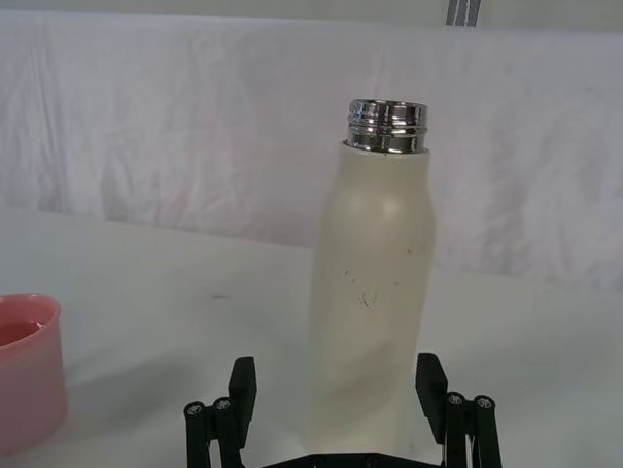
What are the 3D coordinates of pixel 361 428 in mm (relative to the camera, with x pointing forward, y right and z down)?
(244, 31, 118)

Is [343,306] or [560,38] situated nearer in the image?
[343,306]

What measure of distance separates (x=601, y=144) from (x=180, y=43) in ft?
1.96

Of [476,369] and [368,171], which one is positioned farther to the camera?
[476,369]

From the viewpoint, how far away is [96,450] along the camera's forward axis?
0.27m

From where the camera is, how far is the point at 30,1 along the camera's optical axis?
87.0 cm

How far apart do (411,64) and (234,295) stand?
374 millimetres

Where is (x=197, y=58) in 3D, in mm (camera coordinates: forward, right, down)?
(596, -167, -257)

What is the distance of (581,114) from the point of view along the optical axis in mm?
512

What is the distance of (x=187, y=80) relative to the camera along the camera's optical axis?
61.0 cm

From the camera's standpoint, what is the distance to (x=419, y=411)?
31.0cm

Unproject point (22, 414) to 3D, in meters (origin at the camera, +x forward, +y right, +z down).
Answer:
(0.257, -0.183, 0.114)

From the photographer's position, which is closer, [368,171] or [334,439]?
[368,171]

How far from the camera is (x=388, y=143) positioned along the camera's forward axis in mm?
195

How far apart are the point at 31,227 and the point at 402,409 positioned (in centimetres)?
61.3

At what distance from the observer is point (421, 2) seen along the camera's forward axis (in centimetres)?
71.3

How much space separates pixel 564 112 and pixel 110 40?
2.147 ft

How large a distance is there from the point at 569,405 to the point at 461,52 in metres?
0.42

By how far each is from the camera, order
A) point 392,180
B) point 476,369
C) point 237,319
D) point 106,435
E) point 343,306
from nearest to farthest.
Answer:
point 392,180, point 343,306, point 106,435, point 476,369, point 237,319

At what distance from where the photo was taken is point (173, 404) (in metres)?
0.31

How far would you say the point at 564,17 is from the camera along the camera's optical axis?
67.0 centimetres

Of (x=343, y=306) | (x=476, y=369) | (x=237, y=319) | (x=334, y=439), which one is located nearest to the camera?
(x=343, y=306)

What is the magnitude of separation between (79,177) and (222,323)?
0.47 metres
